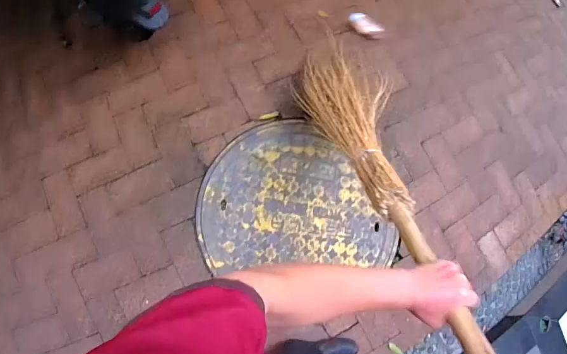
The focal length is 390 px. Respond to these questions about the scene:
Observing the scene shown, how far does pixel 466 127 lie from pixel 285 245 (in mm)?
897

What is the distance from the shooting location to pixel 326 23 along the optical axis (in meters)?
1.509

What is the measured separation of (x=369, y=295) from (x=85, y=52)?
4.496ft

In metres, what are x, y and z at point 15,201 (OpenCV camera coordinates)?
(-0.952, 0.106, 1.145)

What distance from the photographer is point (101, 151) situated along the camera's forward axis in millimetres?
1272

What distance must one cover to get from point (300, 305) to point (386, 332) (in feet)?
3.372

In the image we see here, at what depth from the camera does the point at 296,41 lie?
1.491 meters

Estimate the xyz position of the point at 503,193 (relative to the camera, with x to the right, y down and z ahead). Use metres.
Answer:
(0.930, 0.084, 1.462)

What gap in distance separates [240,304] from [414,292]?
9.62 inches

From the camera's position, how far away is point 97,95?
131.1 cm

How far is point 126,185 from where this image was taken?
1247 mm

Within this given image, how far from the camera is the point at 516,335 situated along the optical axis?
3.990ft

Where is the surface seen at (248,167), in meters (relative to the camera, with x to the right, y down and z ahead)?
(-0.118, -0.032, 1.330)

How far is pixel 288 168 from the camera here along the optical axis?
1355 millimetres

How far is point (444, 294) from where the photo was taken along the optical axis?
44.1 centimetres

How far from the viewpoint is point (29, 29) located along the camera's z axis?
1.273 m
